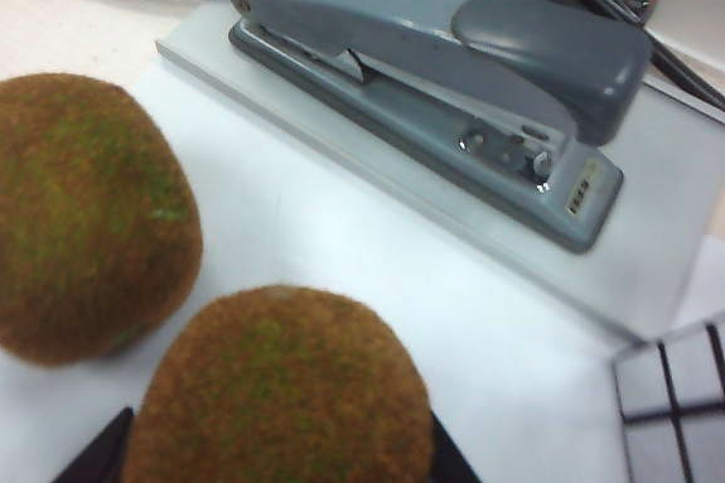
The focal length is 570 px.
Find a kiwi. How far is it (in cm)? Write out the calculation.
Position in the image: (278, 397)
Endpoints: (148, 390), (426, 390)
Span in the image = 426 - 148 = 278 px
Physical span ≈ 4.2 cm
Depth = focal length * physical span / span in the image = 570 * 4.2 / 278 = 8.6 cm
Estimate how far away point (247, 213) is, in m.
0.178
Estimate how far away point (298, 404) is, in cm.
8.0
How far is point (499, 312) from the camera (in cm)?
16.8
